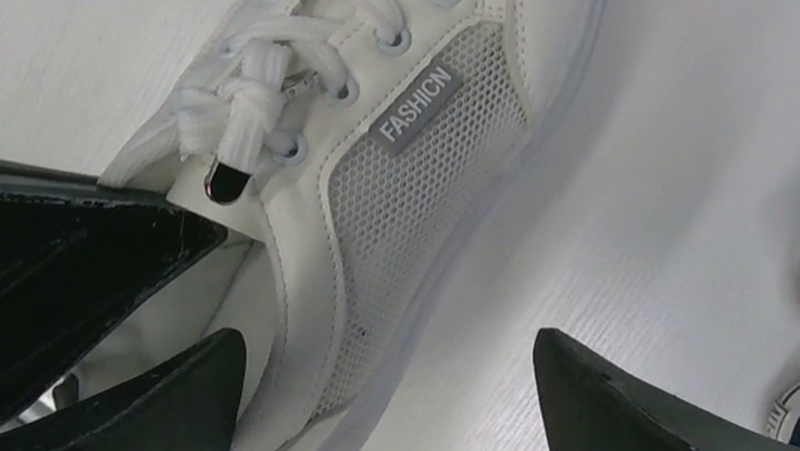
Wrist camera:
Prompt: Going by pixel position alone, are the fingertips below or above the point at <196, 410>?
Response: Above.

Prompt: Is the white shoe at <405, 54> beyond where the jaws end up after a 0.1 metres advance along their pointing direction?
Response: No.

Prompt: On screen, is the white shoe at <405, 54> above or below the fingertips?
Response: Above.

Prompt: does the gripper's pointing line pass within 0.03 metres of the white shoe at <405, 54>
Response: No.

